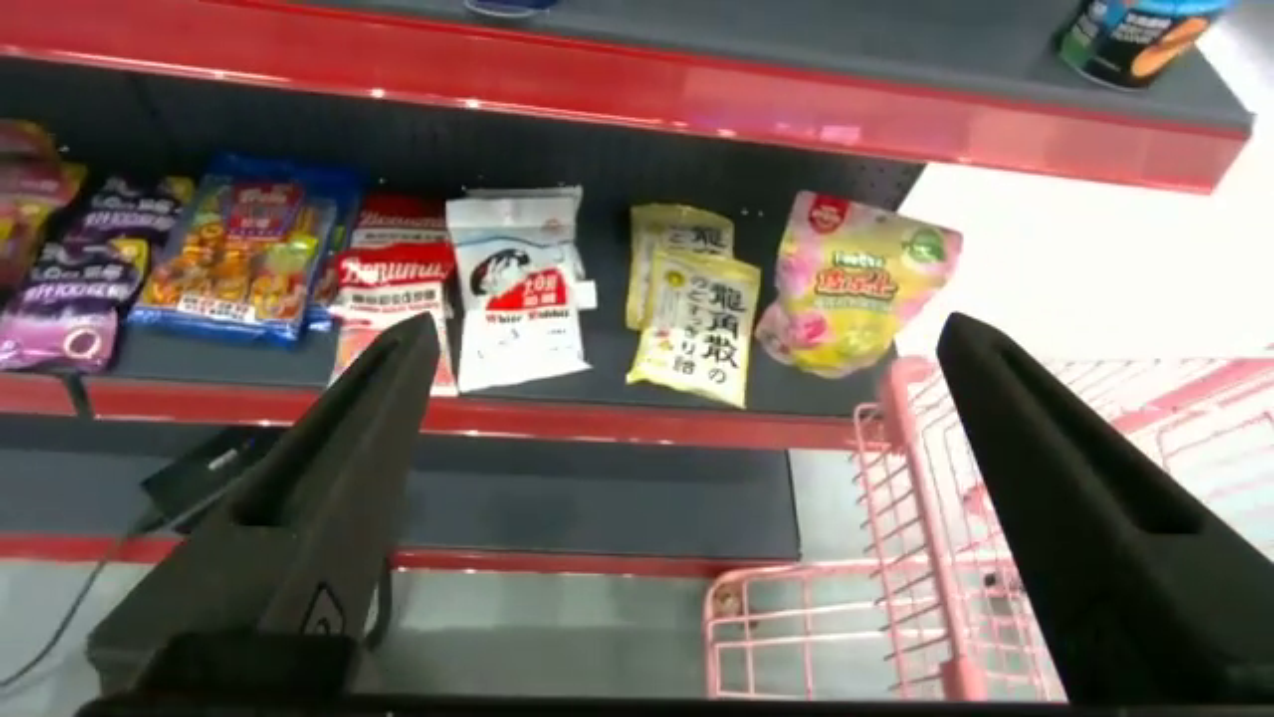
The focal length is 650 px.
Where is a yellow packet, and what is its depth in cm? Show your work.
Pixel: (705, 287)
Opposite edges: (648, 315), (750, 336)
Span in pixels = sqrt((750 - 648)^2 + (336 - 315)^2) = 104 px
True span ≈ 12.2 cm
Distance from the camera = focal length * true span / span in pixels = 650 * 12.2 / 104 = 76.2 cm
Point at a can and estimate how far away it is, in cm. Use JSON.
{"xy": [1125, 38], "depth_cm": 37.1}
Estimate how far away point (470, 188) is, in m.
0.83
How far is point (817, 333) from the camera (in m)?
0.72
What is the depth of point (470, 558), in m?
1.02
